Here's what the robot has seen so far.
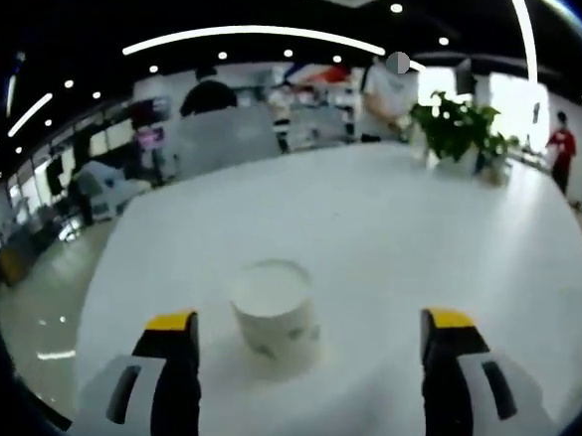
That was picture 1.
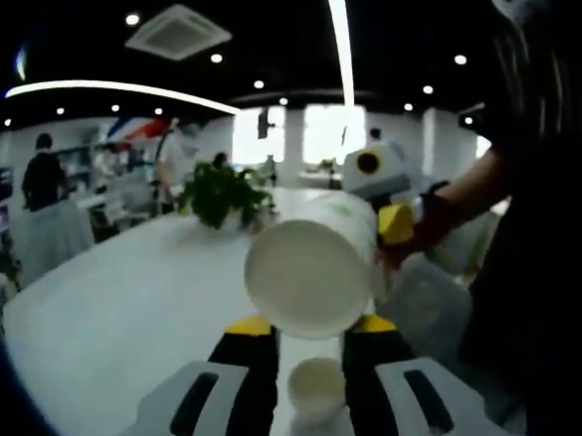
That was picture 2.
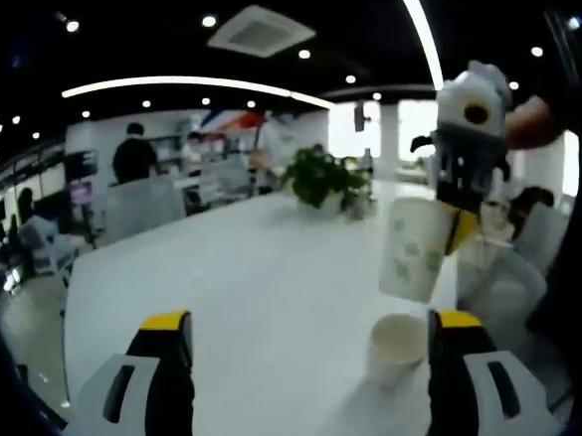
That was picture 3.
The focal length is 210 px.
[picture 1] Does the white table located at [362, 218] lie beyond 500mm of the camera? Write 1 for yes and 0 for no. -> 0
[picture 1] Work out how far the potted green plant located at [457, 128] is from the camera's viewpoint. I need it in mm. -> 474mm
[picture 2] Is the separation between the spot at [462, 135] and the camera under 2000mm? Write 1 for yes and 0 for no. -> 0
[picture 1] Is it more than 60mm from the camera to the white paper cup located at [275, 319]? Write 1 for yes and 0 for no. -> 1
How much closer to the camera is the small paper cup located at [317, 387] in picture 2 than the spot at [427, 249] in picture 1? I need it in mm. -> 87mm
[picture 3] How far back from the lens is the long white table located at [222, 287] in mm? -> 467mm
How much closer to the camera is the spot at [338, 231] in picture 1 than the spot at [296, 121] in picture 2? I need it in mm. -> 4700mm
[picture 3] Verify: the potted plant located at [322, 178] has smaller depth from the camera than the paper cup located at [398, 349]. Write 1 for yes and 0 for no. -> 0
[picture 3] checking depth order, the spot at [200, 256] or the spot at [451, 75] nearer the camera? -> the spot at [200, 256]
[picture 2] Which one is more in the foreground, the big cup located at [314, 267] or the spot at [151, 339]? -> the big cup located at [314, 267]
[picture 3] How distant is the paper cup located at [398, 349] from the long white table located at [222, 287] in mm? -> 405mm
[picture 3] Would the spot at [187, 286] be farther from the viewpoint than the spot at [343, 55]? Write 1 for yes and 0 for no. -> 0
